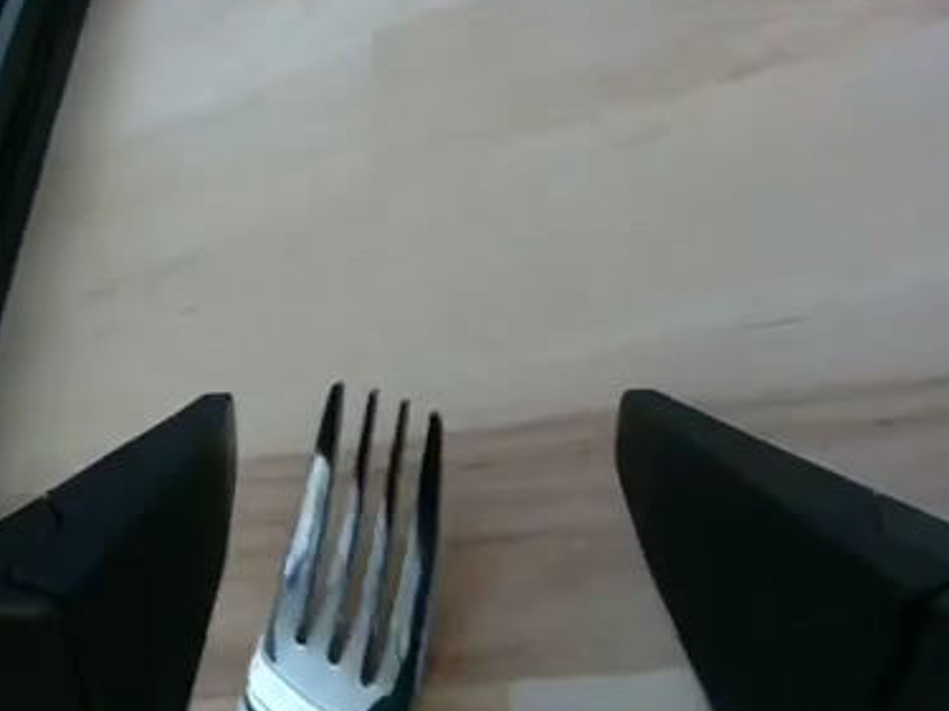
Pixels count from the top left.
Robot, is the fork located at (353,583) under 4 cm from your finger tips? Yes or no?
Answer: yes
